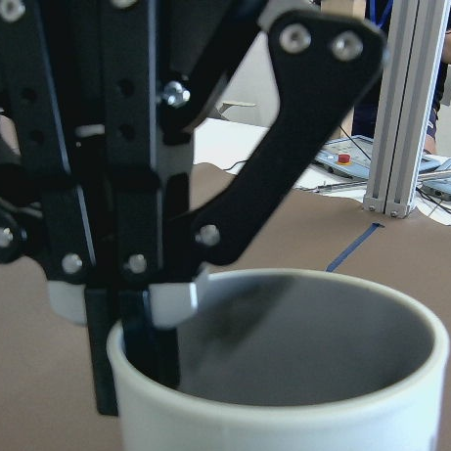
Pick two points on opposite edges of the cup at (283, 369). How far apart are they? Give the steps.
Actual span ≈ 7.4 cm
Edges: (112, 369), (444, 369)
Span in the image = 444 - 112 = 332 px
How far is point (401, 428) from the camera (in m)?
0.088
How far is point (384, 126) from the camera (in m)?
0.612
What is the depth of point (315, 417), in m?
0.081
